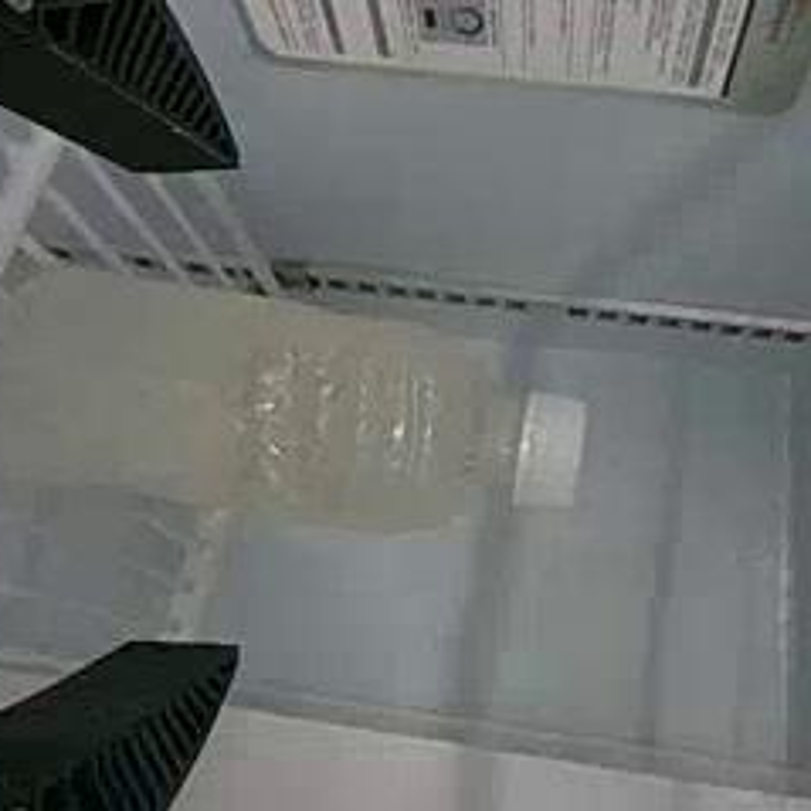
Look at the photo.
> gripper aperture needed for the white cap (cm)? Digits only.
1.5
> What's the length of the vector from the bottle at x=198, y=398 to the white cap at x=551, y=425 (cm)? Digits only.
8.6
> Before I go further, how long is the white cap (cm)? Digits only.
2.9
